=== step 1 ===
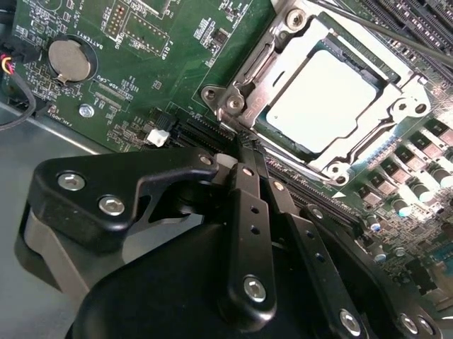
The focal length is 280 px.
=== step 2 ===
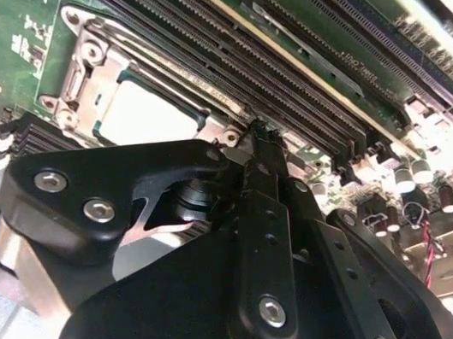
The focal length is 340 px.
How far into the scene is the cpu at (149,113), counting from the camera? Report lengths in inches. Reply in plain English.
Roughly 6.1 inches.

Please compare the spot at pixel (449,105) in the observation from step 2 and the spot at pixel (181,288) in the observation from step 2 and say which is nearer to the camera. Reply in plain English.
I'd say the spot at pixel (181,288) in the observation from step 2.

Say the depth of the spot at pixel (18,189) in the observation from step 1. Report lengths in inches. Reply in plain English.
Roughly 5.1 inches.

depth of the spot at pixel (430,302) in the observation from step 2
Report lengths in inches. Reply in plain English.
Somewhere near 3.4 inches.

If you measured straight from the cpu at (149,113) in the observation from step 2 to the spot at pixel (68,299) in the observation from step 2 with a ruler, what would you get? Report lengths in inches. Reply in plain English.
Approximately 4.1 inches.

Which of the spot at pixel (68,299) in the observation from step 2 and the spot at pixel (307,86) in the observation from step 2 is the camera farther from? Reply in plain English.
The spot at pixel (307,86) in the observation from step 2 is the more distant one.

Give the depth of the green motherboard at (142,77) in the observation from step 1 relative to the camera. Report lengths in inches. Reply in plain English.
I'd say 5.6 inches.

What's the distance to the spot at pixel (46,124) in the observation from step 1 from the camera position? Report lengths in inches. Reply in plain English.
The depth is 6.1 inches.

